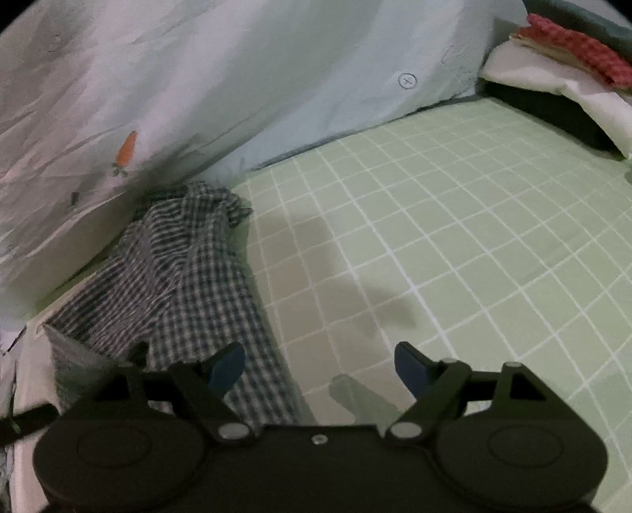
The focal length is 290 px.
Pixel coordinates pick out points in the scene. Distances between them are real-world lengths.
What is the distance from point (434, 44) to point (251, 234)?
425 millimetres

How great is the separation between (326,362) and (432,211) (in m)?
0.186

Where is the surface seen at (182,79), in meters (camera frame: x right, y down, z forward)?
(-0.184, -0.255, 0.287)

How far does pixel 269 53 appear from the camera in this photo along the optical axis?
304mm

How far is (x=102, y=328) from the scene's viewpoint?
295 mm

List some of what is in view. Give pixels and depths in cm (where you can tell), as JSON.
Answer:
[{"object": "checked garment", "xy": [186, 284]}, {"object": "pale carrot-print duvet", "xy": [198, 79], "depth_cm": 29.5}]

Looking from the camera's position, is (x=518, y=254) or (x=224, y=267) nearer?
(x=518, y=254)

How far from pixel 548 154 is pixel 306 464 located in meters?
0.448

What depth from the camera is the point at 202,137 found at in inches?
14.06

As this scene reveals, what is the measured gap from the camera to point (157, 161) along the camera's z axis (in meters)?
0.350

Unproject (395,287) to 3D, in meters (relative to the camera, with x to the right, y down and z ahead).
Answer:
(0.059, 0.009, 0.244)

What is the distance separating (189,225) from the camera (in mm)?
344

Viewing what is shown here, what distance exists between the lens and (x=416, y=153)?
1.193ft

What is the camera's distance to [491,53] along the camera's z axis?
1.191 feet

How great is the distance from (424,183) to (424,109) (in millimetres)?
239

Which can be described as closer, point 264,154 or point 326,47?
point 326,47

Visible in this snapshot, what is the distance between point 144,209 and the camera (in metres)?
0.392

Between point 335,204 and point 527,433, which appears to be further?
point 335,204
